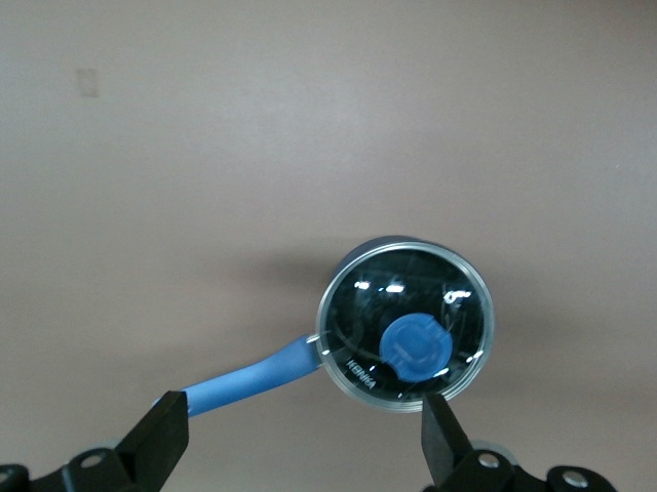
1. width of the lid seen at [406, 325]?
17.4 centimeters.
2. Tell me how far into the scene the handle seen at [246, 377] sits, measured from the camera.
38.0 centimeters.
